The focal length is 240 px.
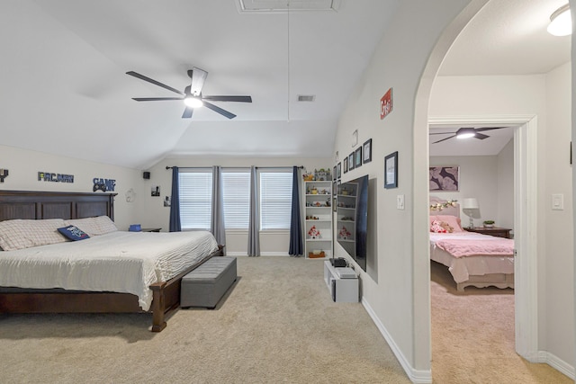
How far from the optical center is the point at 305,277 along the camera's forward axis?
4051 millimetres

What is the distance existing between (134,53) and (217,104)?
1.44 m

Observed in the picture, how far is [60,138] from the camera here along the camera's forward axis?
11.3ft

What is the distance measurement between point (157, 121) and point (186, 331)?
3.50 m

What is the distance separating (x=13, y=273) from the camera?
2463 mm

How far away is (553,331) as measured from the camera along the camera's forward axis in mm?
1899

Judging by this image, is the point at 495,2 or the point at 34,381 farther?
the point at 34,381

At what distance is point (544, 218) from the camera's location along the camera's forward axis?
1.94 meters

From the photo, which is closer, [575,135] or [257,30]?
[575,135]

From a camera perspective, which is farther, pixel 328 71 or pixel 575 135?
pixel 328 71

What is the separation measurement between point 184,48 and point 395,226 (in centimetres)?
269

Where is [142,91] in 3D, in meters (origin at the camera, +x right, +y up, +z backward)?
(-2.05, 1.42, -3.40)

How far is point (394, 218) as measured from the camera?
6.74 ft

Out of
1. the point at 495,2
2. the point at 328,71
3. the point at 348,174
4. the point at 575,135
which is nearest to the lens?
the point at 575,135

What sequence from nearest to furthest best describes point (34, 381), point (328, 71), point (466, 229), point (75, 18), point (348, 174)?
point (34, 381) → point (75, 18) → point (328, 71) → point (348, 174) → point (466, 229)

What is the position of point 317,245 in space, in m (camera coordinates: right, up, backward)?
(0.68, -1.23, -5.61)

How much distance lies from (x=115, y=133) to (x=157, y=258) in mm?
2660

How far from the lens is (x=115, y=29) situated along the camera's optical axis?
2256mm

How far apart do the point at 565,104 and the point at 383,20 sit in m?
1.58

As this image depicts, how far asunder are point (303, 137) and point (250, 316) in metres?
3.68

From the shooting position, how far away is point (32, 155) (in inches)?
132

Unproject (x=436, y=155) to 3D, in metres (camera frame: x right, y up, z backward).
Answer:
(3.37, 0.84, -5.50)

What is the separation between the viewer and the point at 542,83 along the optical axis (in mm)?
2014
